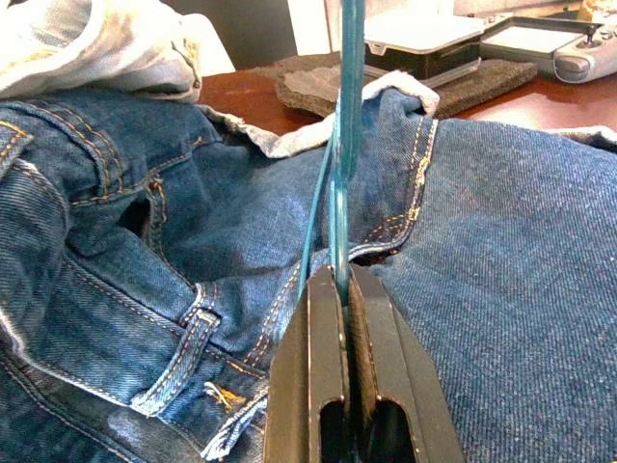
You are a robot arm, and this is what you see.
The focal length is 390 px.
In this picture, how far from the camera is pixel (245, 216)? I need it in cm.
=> 19.9 cm
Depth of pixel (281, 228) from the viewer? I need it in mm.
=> 183 mm
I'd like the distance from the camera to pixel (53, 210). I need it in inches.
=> 4.7 in
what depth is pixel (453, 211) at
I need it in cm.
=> 16.0 cm
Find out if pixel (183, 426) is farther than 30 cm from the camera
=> nope
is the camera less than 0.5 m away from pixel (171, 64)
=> yep
